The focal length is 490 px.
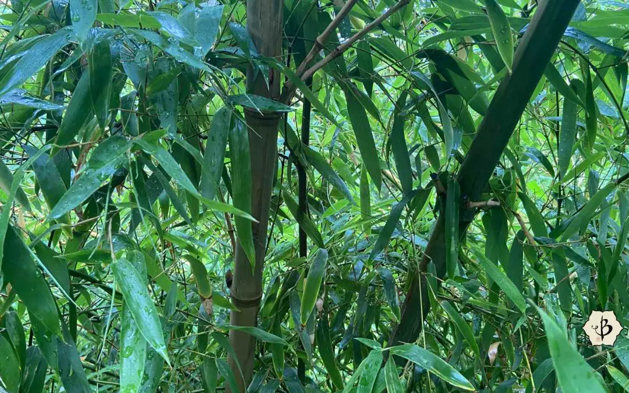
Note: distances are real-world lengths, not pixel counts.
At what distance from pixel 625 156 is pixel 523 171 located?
18.3 inches

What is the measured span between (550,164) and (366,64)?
0.27 m

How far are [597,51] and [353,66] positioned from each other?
0.31m

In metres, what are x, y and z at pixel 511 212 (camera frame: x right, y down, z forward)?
(0.21, 0.02, 0.51)

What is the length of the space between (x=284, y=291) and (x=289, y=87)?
27 centimetres

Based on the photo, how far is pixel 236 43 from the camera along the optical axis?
47 centimetres

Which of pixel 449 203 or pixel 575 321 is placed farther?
pixel 575 321

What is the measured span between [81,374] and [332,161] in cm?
45

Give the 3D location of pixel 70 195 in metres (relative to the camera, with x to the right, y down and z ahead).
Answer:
(-0.14, 0.00, 0.27)

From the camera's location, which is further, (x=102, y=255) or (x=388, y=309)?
(x=388, y=309)

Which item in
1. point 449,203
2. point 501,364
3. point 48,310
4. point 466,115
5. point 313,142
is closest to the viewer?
point 48,310

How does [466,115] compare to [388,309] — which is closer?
[466,115]

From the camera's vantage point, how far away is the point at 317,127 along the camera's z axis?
945 mm

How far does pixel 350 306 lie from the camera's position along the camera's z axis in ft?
2.23

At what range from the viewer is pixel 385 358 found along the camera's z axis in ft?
1.64

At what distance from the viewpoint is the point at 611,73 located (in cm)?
60

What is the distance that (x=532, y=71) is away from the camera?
405mm

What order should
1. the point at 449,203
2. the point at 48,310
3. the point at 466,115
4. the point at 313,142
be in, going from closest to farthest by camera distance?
the point at 48,310 → the point at 449,203 → the point at 466,115 → the point at 313,142

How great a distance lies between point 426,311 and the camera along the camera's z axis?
0.53 m

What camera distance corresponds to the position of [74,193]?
27 cm

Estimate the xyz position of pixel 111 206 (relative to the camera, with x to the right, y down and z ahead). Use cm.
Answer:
(-22, 1, 54)

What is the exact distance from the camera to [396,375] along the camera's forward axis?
1.20ft

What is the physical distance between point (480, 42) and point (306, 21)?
0.19m
